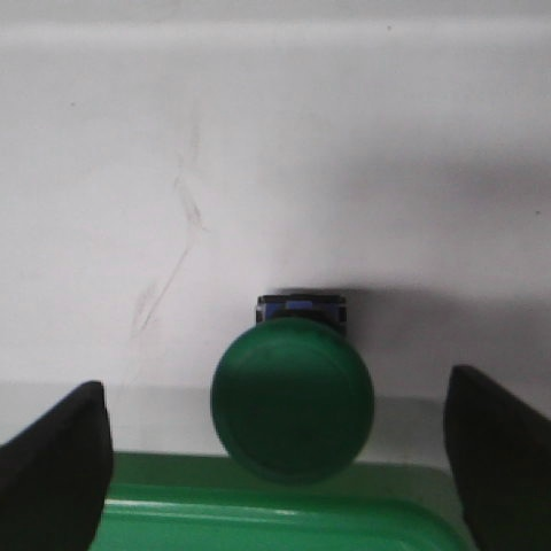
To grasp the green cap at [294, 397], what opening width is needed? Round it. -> That'd be about 0.04 meters.
